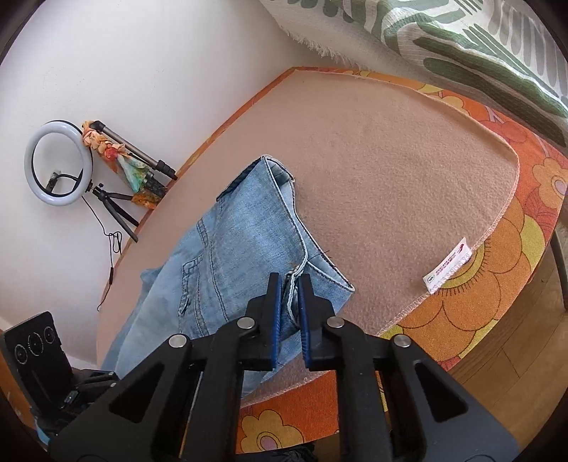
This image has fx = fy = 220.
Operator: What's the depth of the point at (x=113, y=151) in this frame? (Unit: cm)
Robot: 38.6 centimetres
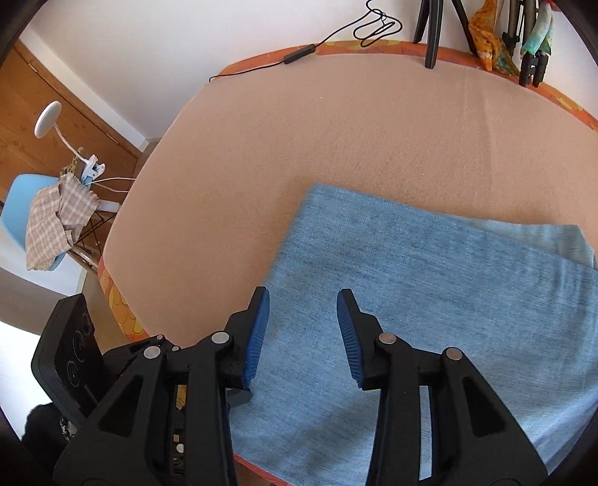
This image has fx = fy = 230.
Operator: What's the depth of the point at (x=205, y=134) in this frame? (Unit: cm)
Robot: 33.6 centimetres
